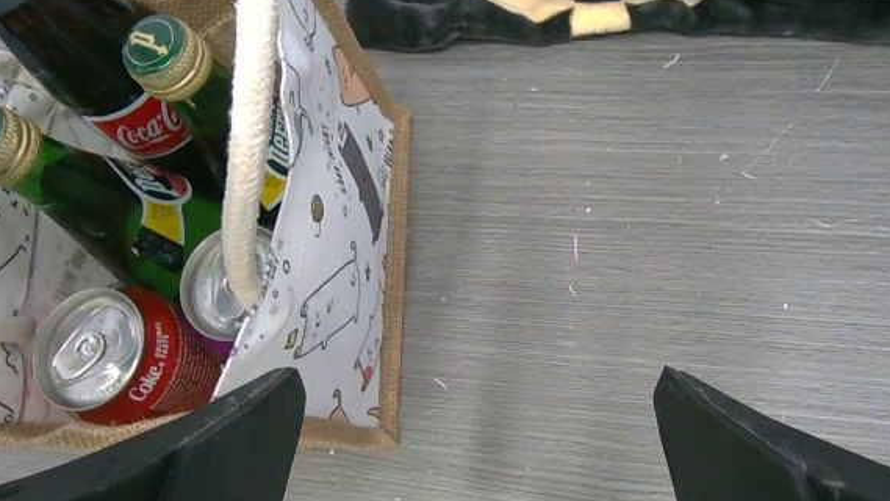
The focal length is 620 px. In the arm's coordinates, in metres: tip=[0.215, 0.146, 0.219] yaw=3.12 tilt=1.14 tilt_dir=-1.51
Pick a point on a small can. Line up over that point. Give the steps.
Small can: at (116, 359)
Going straight down, the gripper lands at: (547, 437)
Offset right in the image ≈ -0.170 m
Offset up in the image ≈ 0.025 m
Image right, in the arm's axes = (cos(yaw), sin(yaw)) = (cos(3.12), sin(3.12)) = (-1.000, 0.022)
Image up, in the arm's axes = (-sin(yaw), cos(yaw)) = (-0.022, -1.000)
Move = offset right · image right + offset up · image up = -0.170 · (-1.000, 0.022) + 0.025 · (-0.022, -1.000) = (0.169, -0.029) m
Goal = tip + move = (0.215, 0.146) + (0.169, -0.029) = (0.384, 0.117) m
Length of the move = √(0.169² + (-0.029)²) = 0.171 m
Lined up already (within 0.02 m)? 0.171 ≥ 0.02, so no
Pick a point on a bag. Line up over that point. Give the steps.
Bag: at (329, 284)
Going straight down, the gripper lands at: (547, 437)
Offset right in the image ≈ -0.087 m
Offset up in the image ≈ 0.061 m
Image right, in the arm's axes = (cos(yaw), sin(yaw)) = (cos(3.12), sin(3.12)) = (-1.000, 0.022)
Image up, in the arm's axes = (-sin(yaw), cos(yaw)) = (-0.022, -1.000)
Move = offset right · image right + offset up · image up = -0.087 · (-1.000, 0.022) + 0.061 · (-0.022, -1.000) = (0.086, -0.063) m
Goal = tip + move = (0.215, 0.146) + (0.086, -0.063) = (0.301, 0.083) m
Length of the move = √(0.086² + (-0.063)²) = 0.107 m
Lined up already (within 0.02 m)? 0.107 ≥ 0.02, so no
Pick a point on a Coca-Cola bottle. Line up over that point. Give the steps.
Coca-Cola bottle: at (64, 25)
Going straight down, the gripper lands at: (547, 437)
Offset right in the image ≈ -0.162 m
Offset up in the image ≈ 0.142 m
Image right, in the arm's axes = (cos(yaw), sin(yaw)) = (cos(3.12), sin(3.12)) = (-1.000, 0.022)
Image up, in the arm's axes = (-sin(yaw), cos(yaw)) = (-0.022, -1.000)
Move = offset right · image right + offset up · image up = -0.162 · (-1.000, 0.022) + 0.142 · (-0.022, -1.000) = (0.159, -0.146) m
Goal = tip + move = (0.215, 0.146) + (0.159, -0.146) = (0.374, 0.000) m
Length of the move = √(0.159² + (-0.146)²) = 0.216 m
Lined up already (within 0.02 m)? 0.216 ≥ 0.02, so no
